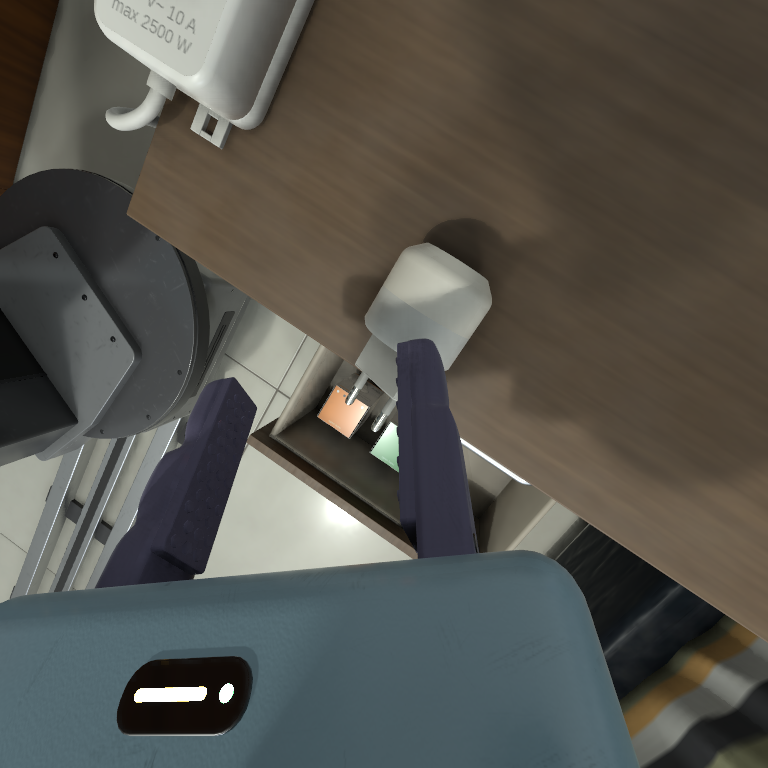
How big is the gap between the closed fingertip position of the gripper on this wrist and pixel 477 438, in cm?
8.4

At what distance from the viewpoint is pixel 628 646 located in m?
0.52

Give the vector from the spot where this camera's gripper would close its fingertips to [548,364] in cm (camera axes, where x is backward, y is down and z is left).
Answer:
(-5.3, -0.2, -6.7)

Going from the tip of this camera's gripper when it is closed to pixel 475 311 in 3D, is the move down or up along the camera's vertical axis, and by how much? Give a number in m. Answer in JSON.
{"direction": "up", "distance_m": 0.020}

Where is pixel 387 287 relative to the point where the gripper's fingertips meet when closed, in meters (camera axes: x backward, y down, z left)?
(-0.029, -0.030, 0.004)

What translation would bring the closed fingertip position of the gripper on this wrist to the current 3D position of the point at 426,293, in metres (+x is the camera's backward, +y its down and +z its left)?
(-0.018, -0.025, -0.010)

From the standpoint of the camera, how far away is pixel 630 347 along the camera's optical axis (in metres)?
0.16

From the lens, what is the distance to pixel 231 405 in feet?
0.39

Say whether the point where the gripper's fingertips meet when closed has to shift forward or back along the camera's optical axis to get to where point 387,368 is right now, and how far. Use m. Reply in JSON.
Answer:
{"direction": "forward", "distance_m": 0.040}

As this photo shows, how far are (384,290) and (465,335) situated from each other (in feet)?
0.12

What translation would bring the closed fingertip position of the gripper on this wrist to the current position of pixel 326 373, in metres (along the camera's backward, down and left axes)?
(-0.545, -0.011, 0.103)

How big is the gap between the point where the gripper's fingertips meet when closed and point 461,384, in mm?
71

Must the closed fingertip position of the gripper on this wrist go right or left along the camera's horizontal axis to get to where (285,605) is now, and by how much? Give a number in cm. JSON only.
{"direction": "left", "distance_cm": 1.9}

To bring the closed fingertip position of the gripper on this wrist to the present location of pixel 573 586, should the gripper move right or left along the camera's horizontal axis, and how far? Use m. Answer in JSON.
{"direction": "right", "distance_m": 0.019}

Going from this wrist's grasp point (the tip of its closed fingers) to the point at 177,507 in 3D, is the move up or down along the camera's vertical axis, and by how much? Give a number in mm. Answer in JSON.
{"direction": "down", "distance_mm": 36}

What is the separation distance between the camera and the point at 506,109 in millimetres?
155

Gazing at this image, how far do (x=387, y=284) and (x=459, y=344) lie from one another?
3.6 cm

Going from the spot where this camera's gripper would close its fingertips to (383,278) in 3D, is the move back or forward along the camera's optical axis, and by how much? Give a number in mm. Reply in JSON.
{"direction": "forward", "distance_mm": 61}

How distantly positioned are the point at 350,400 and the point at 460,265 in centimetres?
7.5

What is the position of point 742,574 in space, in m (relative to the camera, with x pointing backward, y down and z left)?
(-0.172, 0.084, -0.159)
